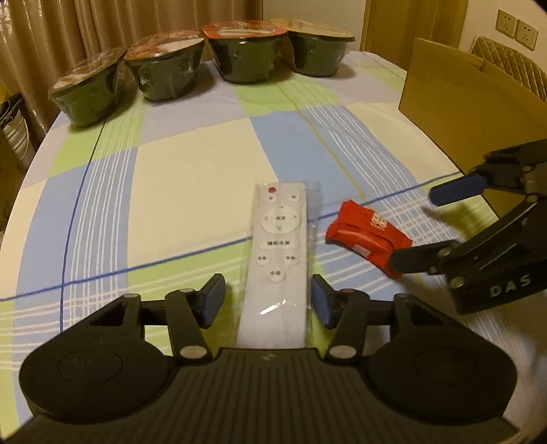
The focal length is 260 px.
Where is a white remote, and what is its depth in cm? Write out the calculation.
Location: (279, 239)
Edge pixels: (248, 263), (311, 269)
Size in the image = sqrt((311 - 248)**2 + (269 - 263)**2) = 63 px
Physical size ~ 3.9 cm
Depth = focal length * physical size / size in the image = 260 * 3.9 / 63 = 16.1 cm
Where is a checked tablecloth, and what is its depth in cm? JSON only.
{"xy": [171, 178], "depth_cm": 24.1}
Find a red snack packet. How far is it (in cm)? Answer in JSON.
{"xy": [366, 232], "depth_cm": 18.0}
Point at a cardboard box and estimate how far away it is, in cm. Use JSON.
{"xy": [462, 102], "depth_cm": 21.7}
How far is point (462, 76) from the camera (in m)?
0.199
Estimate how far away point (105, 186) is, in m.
0.235
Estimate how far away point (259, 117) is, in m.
0.309
